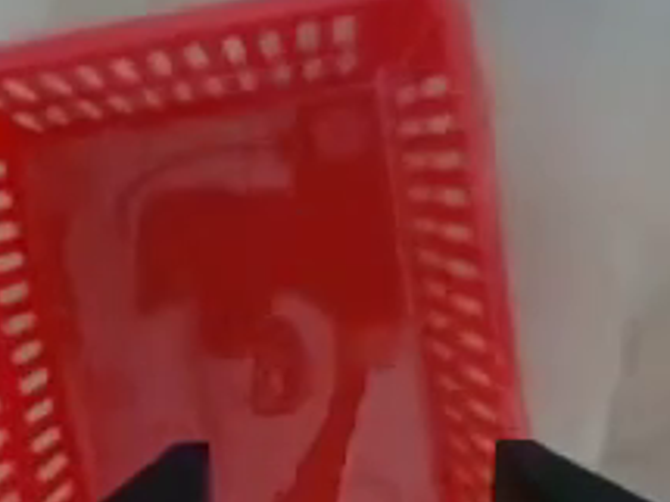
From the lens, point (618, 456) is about 0.22 m away.
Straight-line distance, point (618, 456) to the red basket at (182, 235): 0.10 m.
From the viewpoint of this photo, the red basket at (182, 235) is 0.21 m away.
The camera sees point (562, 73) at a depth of 0.21 m.
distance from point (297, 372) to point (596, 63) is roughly 0.09 m
